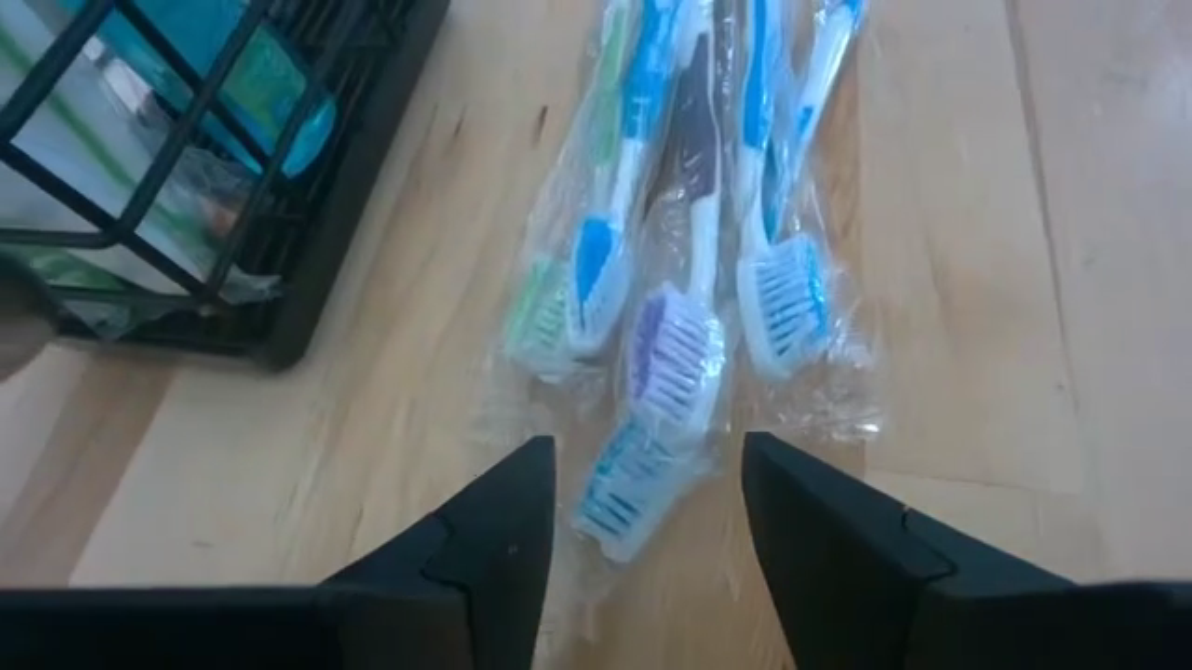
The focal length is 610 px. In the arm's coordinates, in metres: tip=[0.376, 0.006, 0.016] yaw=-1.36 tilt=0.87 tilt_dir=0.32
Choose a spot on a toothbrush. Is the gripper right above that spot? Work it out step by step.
Toothbrush: at (602, 254)
Going straight down, the gripper lands at: (655, 446)
Offset right in the image ≈ -0.008 m
Offset up in the image ≈ 0.043 m
Image right, in the arm's axes = (cos(yaw), sin(yaw)) = (cos(-1.36), sin(-1.36)) = (0.209, -0.978)
Image up, in the arm's axes = (-sin(yaw), cos(yaw)) = (0.978, 0.209)
Move = offset right * image right + offset up * image up = -0.008 * (0.209, -0.978) + 0.043 * (0.978, 0.209) = (0.040, 0.017) m
Goal = tip + move = (0.376, 0.006) + (0.040, 0.017) = (0.416, 0.023) m
Distance to move = sqrt(0.040^2 + 0.017^2) = 0.043 m
Lined up (within 0.02 m)? 0.043 >= 0.02, so no
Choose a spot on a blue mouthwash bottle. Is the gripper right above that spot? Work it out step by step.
Blue mouthwash bottle: at (267, 82)
Going straight down, the gripper lands at: (655, 446)
Offset right in the image ≈ -0.092 m
Offset up in the image ≈ 0.094 m
Image right, in the arm's axes = (cos(yaw), sin(yaw)) = (cos(-1.36), sin(-1.36)) = (0.209, -0.978)
Image up, in the arm's axes = (-sin(yaw), cos(yaw)) = (0.978, 0.209)
Move = offset right * image right + offset up * image up = -0.092 * (0.209, -0.978) + 0.094 * (0.978, 0.209) = (0.073, 0.110) m
Goal = tip + move = (0.376, 0.006) + (0.073, 0.110) = (0.449, 0.116) m
Distance to move = sqrt(0.073^2 + 0.110^2) = 0.132 m
Lined up (within 0.02 m)? 0.132 >= 0.02, so no
